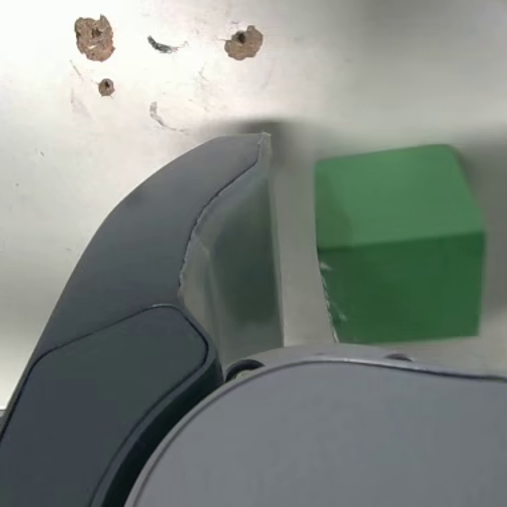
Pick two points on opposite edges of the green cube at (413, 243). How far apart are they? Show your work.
Physical size ~ 3.8 cm
Opposite edges: (318, 251), (484, 238)
Size in the image = sqrt((484 - 318)**2 + (251 - 238)**2) = 167 px
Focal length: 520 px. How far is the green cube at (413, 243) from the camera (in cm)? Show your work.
Depth = focal length * physical size / size in the image = 520 * 3.8 / 167 = 11.8 cm
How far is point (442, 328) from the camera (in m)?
0.134
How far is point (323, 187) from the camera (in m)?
0.142
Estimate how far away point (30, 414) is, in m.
0.064
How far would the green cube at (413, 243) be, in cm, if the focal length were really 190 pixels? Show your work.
Depth = focal length * physical size / size in the image = 190 * 3.8 / 167 = 4.3 cm
